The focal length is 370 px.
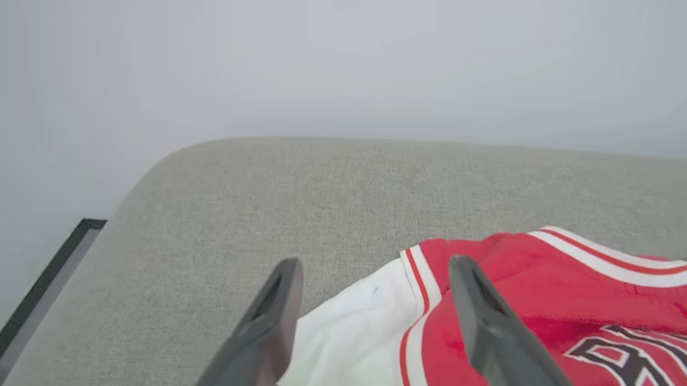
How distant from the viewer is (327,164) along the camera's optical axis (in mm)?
379

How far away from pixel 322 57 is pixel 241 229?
26.1cm

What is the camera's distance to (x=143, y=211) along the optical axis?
1.182ft

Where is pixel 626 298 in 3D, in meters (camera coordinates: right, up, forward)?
(0.147, -0.055, 0.176)

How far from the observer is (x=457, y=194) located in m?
0.322

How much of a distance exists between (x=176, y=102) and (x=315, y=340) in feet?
1.477

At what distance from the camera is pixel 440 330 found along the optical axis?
181mm

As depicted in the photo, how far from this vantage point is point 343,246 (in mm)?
292

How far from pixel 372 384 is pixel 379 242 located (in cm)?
12.3

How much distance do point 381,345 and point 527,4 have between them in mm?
406

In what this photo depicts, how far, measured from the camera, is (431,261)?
0.813 feet

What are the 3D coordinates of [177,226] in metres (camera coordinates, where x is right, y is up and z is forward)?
(-0.144, -0.029, 0.335)

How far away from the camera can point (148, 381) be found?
0.232m

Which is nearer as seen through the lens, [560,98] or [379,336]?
[379,336]

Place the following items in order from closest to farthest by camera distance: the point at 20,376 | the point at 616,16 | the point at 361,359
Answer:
the point at 361,359 < the point at 20,376 < the point at 616,16

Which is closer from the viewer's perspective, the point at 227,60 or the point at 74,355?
the point at 74,355

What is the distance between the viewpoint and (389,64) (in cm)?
47.3

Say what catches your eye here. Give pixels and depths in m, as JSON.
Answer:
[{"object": "grey cushion", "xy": [258, 201], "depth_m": 0.346}]
